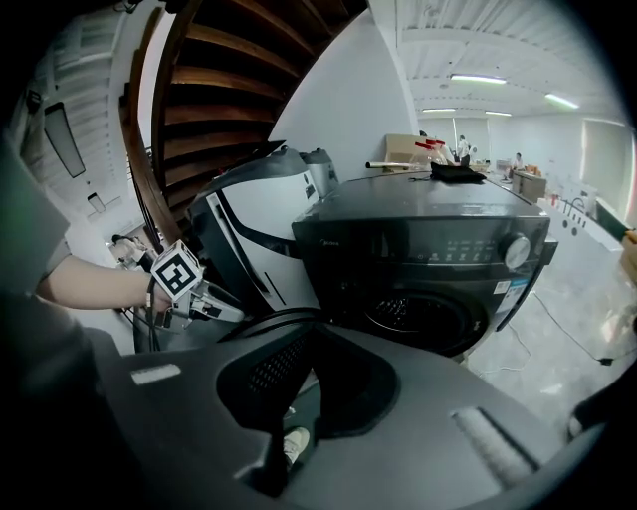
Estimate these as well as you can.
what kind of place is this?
it's a big, bright indoor room with white walls, ceiling lights and a shiny pale floor.

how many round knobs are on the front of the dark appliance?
there's one round knob.

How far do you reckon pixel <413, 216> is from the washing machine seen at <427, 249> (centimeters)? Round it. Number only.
7

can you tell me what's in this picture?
it's a fisheye view of a bright indoor room with a dark front-loading washing machine, a wooden staircase behind it, and someone's arm on the left next to a device with a black and white marker.

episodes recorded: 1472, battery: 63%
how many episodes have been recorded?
1472 episodes

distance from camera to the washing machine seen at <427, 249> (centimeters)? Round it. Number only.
24

